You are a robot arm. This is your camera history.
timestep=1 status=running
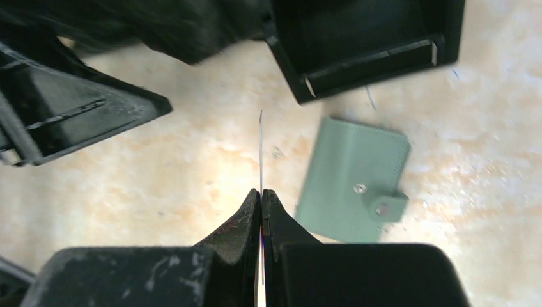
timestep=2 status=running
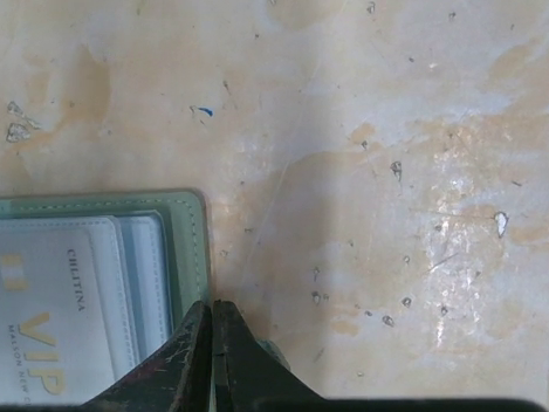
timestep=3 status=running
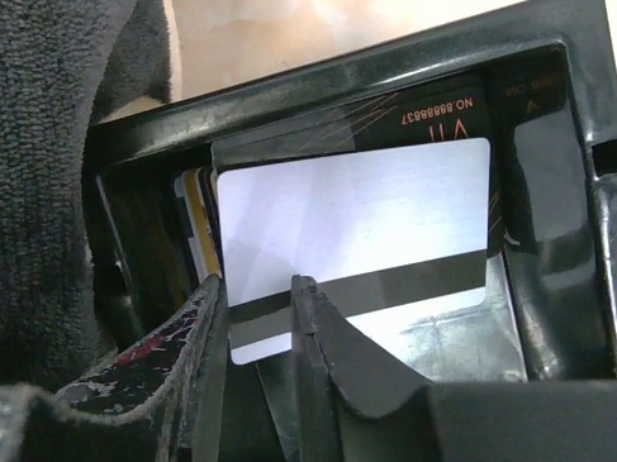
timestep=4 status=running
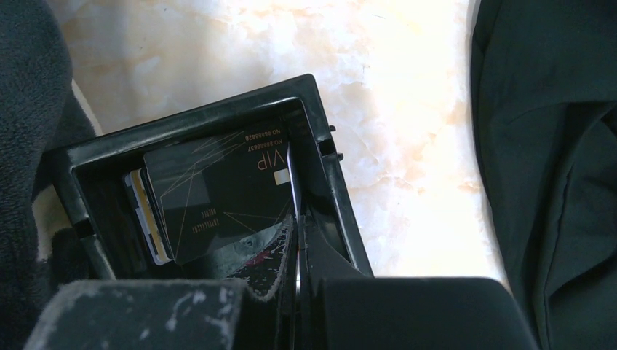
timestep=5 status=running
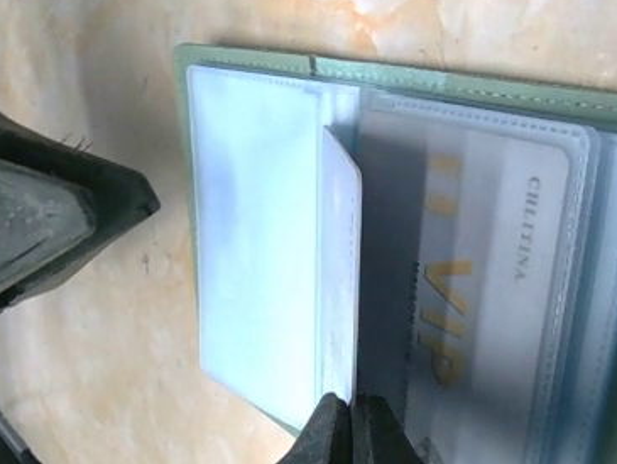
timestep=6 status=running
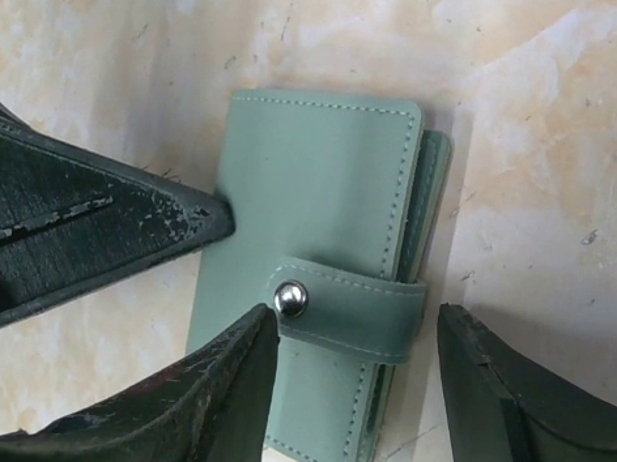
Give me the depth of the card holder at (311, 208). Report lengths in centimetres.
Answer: About 16.4 centimetres
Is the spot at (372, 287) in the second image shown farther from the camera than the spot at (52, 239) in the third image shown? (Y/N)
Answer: Y
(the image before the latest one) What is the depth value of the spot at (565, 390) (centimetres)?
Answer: About 12.2 centimetres
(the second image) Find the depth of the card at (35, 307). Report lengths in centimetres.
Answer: About 14.9 centimetres
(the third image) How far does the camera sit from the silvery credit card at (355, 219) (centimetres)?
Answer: About 15.0 centimetres
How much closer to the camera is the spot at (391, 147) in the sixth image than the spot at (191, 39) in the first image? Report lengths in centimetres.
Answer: 8.0 centimetres
